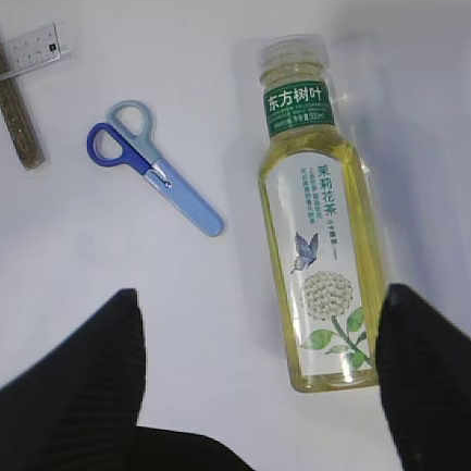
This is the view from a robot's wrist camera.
[request] If the picture were rotated 90 degrees to the left, would the blue scissors sit above or below the bottle at pixel (315, 196)?
[reply] below
[request] If this photo were mirrored left-to-right, would the bottle at pixel (315, 196) then appear to the left of the blue scissors?
[reply] yes
